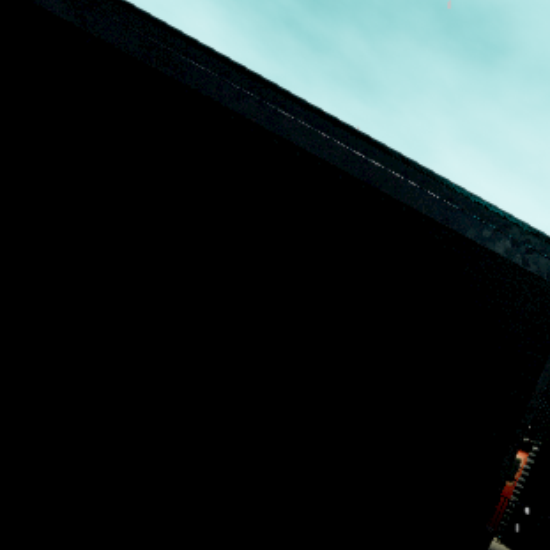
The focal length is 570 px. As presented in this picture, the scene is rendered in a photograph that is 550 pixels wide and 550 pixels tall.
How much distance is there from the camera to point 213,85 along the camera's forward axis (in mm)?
3034

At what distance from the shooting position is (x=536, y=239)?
2940 millimetres

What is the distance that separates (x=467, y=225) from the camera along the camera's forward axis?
2902mm

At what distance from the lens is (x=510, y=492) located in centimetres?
1274
